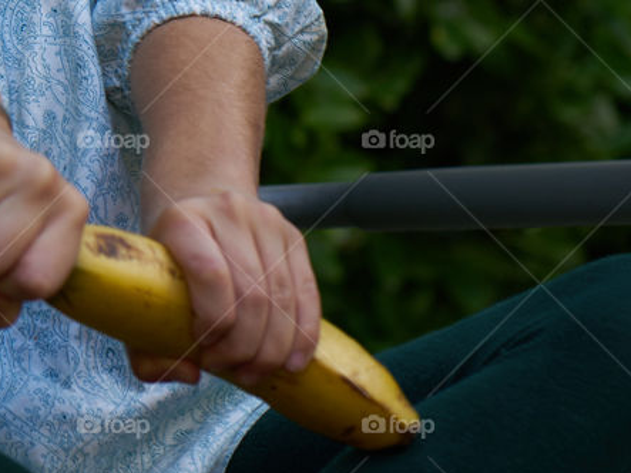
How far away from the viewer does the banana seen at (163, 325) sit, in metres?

1.175 metres

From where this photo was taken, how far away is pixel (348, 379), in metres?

1.233 metres

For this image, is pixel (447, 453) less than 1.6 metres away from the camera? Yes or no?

yes

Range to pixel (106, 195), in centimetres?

153.8 centimetres

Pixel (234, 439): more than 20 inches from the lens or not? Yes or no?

yes

